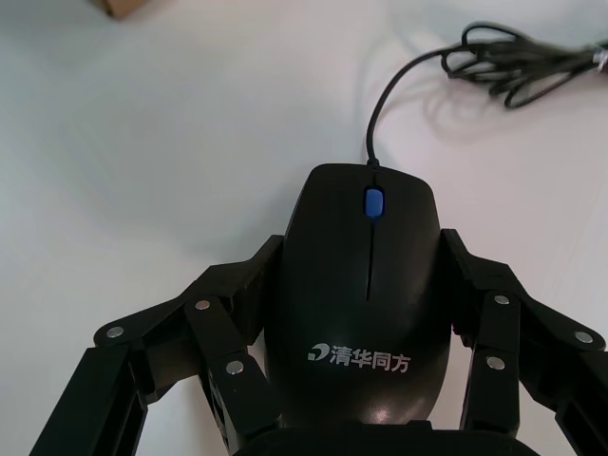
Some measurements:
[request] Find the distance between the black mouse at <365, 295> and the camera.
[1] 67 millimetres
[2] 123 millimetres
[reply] 2
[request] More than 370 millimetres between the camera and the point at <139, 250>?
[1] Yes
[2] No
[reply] 2
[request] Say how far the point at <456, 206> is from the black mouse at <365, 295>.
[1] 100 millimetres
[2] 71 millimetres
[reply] 1
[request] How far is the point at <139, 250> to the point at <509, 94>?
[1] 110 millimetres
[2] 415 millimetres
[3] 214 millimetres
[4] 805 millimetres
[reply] 3
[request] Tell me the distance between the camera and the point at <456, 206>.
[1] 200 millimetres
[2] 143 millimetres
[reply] 1
